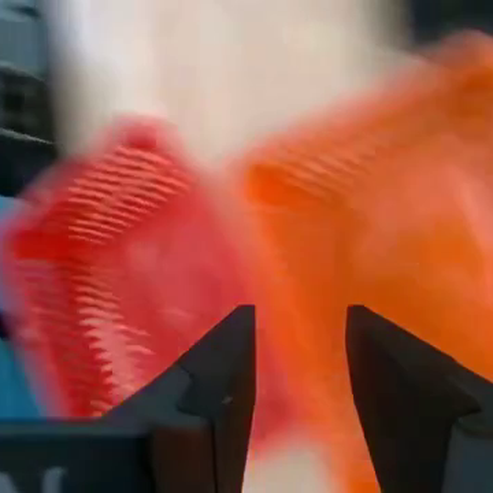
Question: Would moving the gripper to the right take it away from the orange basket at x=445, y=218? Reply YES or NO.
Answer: NO

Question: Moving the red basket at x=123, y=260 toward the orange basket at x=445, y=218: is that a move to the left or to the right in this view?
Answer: right

